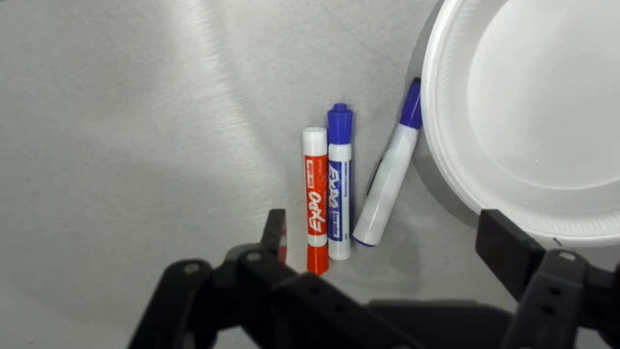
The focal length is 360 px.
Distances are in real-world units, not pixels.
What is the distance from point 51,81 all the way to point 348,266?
0.28 m

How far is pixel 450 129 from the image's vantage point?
240 millimetres

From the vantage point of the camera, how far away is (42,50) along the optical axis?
0.27 metres

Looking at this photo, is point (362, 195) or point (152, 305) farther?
point (362, 195)

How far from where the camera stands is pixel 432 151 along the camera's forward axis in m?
0.24

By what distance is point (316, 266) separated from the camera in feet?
0.95

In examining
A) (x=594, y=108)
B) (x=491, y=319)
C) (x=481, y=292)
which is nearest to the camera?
(x=491, y=319)

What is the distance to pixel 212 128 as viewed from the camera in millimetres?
274

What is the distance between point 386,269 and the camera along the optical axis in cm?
30.1

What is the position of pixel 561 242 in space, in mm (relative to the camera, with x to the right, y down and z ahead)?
(179, 48, 255)

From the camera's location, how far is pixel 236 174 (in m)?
0.28

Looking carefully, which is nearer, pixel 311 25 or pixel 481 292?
pixel 311 25

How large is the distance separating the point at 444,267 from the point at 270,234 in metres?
0.21

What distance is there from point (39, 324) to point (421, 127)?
0.40 meters

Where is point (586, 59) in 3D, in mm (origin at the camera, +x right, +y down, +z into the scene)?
(182, -77, 236)

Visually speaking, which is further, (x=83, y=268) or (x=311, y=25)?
(x=83, y=268)

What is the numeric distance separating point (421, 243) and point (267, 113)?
161mm

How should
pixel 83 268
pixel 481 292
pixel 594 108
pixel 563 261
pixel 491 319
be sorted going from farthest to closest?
pixel 83 268 → pixel 481 292 → pixel 594 108 → pixel 563 261 → pixel 491 319

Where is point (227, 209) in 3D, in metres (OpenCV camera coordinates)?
(-0.070, 0.028, 0.294)

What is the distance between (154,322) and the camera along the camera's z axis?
88 millimetres

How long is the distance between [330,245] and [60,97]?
241mm

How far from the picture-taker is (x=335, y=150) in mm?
253

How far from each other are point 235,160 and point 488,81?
0.19 m
